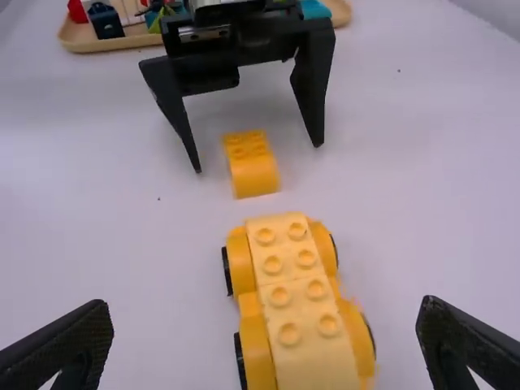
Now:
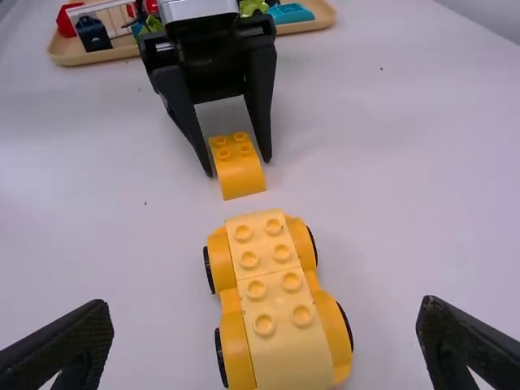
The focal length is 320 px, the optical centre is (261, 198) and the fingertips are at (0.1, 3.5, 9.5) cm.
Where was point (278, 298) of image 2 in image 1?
[303, 306]
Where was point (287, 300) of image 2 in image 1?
[312, 308]
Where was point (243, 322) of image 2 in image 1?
[265, 330]
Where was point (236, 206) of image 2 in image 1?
[252, 206]
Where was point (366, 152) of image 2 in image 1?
[382, 156]
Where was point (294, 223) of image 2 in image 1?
[316, 227]
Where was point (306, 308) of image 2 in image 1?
[332, 317]
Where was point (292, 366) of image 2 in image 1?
[317, 378]
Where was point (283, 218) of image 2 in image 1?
[306, 222]
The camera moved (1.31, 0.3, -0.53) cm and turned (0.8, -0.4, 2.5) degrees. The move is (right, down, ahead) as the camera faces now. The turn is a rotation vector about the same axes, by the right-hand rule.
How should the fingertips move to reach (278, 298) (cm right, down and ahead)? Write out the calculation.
Same point in image 1: (303, 306)
Lens distortion: small
With the camera's turn undone = (303, 306) rotated by (-0.8, 0.4, -2.5) degrees = (310, 309)
Disparity in x = 310 - 278 = 32 px
Pixels from centre = 310 - 261 = 49 px
Depth = (focal length × move right - pixels from centre × move ahead) / disparity = (320 × 1.31 - 49 × (-0.53)) / 32 = (419.2 - (-25.97)) / 32 = 445.17 / 32 = 13.9 cm
Right of the camera = (x - centre x) × depth / focal length = (278 - 261) × 13.9 / 320 = 0.7 cm
Down from the camera = (y - centre y) × depth / focal length = (298 - 198) × 13.9 / 320 = 4.3 cm
From the fingertips = (right, down, depth) - fingertips = (0.7, 4.3, 13.9) - (0.1, 3.5, 9.5) = (0.6, 0.8, 4.4) cm
Between the fingers? no
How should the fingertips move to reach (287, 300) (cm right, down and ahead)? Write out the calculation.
Same point in image 1: (312, 308)
Lens distortion: small
With the camera's turn undone = (312, 308) rotated by (-0.8, 0.4, -2.5) degrees = (319, 311)
Disparity in x = 319 - 287 = 32 px
Pixels from centre = 319 - 261 = 58 px
Depth = (focal length × move right - pixels from centre × move ahead) / disparity = (320 × 1.31 - 58 × (-0.53)) / 32 = (419.2 - (-30.74)) / 32 = 449.94 / 32 = 14.1 cm
Right of the camera = (x - centre x) × depth / focal length = (287 - 261) × 14.1 / 320 = 1.1 cm
Down from the camera = (y - centre y) × depth / focal length = (300 - 198) × 14.1 / 320 = 4.5 cm
From the fingertips = (right, down, depth) - fingertips = (1.1, 4.5, 14.1) - (0.1, 3.5, 9.5) = (1.0, 1.0, 4.6) cm
Between the fingers? no
